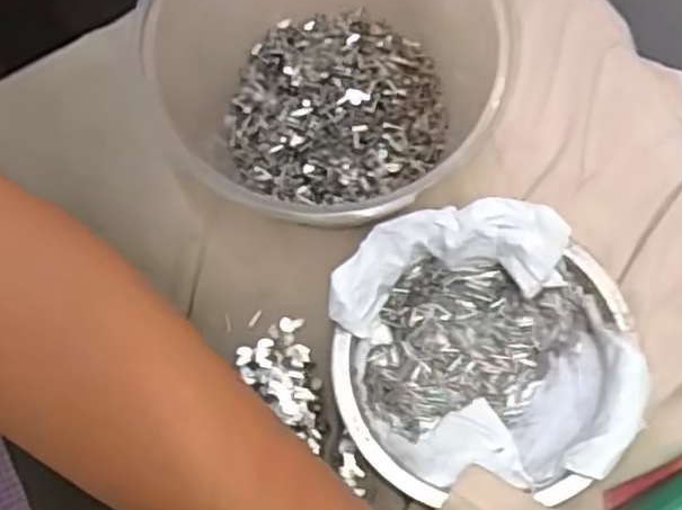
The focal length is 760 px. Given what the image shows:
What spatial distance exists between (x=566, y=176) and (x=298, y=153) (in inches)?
4.89

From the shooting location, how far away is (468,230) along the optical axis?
0.31 metres

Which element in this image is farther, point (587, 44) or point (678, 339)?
point (587, 44)

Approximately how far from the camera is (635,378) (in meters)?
0.29

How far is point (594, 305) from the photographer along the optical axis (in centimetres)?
31.3

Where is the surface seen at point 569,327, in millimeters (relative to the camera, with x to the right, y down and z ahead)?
(102, 32, 327)

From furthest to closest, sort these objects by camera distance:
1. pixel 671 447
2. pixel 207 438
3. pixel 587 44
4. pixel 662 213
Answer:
1. pixel 587 44
2. pixel 662 213
3. pixel 671 447
4. pixel 207 438

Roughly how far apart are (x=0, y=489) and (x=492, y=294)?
8.87 inches

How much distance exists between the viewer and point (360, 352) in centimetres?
32.0

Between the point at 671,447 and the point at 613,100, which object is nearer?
the point at 671,447

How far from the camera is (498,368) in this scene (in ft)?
1.06

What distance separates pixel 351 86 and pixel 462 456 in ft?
0.56

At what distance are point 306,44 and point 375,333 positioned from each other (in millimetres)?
138

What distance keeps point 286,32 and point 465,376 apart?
178 millimetres

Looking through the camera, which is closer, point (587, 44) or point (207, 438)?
point (207, 438)

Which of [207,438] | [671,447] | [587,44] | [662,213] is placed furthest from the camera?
[587,44]

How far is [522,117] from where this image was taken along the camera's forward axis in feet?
1.20

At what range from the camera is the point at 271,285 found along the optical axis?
1.122ft

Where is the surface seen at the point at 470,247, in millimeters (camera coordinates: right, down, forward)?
(56, -3, 323)

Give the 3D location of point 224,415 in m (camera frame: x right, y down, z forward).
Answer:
(-0.036, 0.050, 0.234)

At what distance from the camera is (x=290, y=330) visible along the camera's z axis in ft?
1.09

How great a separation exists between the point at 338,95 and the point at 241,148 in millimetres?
52

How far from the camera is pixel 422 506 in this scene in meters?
0.29
